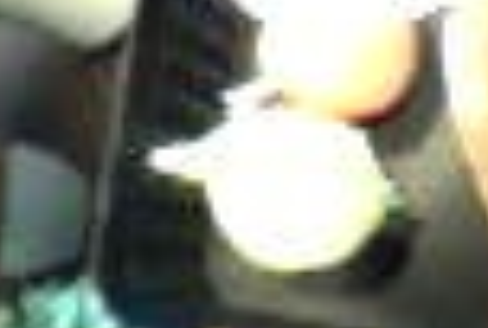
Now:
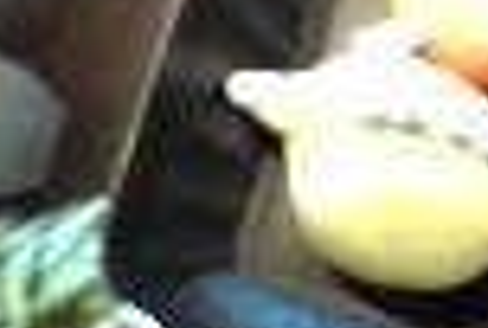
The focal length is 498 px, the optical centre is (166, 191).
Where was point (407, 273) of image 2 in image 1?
[313, 257]
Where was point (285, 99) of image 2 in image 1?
[196, 158]
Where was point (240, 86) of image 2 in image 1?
[176, 149]
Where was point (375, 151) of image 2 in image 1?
[259, 178]
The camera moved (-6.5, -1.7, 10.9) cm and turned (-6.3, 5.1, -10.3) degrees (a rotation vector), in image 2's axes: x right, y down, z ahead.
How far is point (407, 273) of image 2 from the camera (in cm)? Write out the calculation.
Match in image 1: (313, 257)
Lens distortion: too large to triangulate
Estimated depth ≈ 24.8 cm
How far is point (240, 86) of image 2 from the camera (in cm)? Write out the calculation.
Match in image 1: (176, 149)
Lens distortion: small
With the camera's turn undone = (176, 149) rotated by (6.3, -5.1, 10.3) degrees = (144, 92)
Parallax in x = 144 - 240 = -96 px
Pixels from centre = 144 - 166 = -22 px
Depth = (focal length · move right - pixels from centre · move ahead) / parallax = (498 · (-6.5) - (-22) · 10.9) / (-96) = (-3237 - (-239.8)) / (-96) = -2997.2 / (-96) = 31.2 cm
